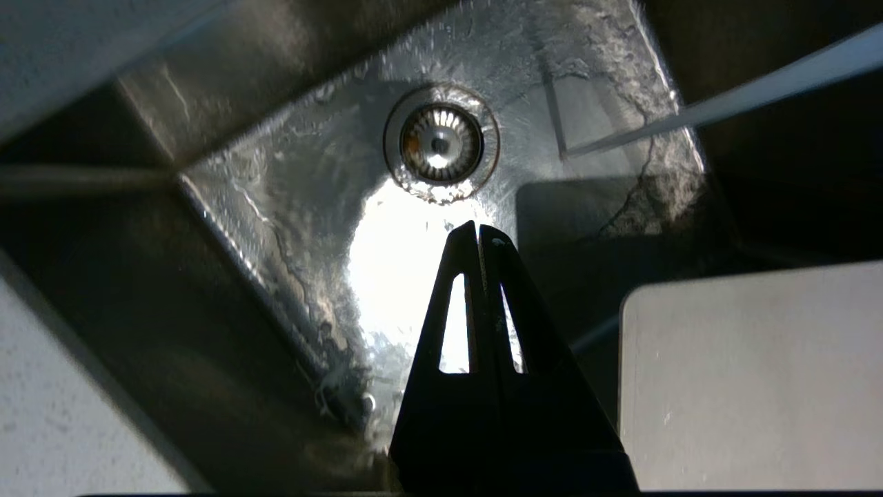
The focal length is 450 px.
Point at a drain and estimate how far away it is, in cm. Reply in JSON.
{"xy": [439, 133], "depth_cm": 42.4}
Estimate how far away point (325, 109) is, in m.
0.41
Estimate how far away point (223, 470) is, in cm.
28.8
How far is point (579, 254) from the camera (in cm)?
47.0
